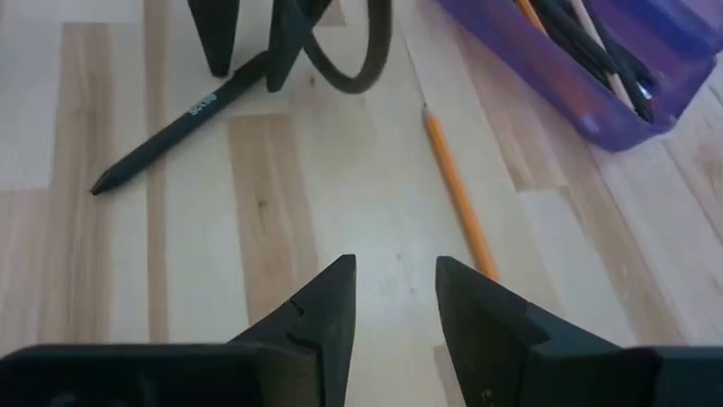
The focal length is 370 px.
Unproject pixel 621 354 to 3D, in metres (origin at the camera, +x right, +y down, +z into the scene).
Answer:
(0.029, 0.016, 0.040)

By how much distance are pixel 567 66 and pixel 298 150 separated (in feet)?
0.638

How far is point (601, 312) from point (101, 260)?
28.0cm

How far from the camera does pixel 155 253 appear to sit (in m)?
0.182

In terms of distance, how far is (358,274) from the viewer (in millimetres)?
200

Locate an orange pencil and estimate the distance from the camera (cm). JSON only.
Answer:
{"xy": [458, 192], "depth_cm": 23.2}

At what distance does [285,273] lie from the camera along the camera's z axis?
0.630ft

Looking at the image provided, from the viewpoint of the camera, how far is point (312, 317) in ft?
0.221

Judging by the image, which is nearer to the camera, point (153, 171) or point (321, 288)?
point (321, 288)

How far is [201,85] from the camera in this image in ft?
0.739

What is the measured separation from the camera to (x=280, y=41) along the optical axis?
8.05 inches

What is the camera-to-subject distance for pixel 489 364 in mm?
72

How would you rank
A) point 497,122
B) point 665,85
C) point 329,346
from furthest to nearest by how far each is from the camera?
point 665,85
point 497,122
point 329,346

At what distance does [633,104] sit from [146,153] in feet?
1.114

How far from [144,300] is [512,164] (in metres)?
0.235

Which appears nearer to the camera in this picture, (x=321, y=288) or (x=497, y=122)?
(x=321, y=288)

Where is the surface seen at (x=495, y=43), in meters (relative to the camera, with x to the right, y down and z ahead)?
(0.104, -0.126, 0.285)

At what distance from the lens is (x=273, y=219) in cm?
20.2
